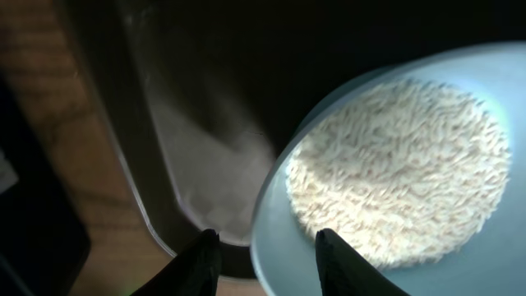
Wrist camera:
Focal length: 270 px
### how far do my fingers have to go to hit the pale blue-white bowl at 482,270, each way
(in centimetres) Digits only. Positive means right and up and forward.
9.8, -2.9, 1.1

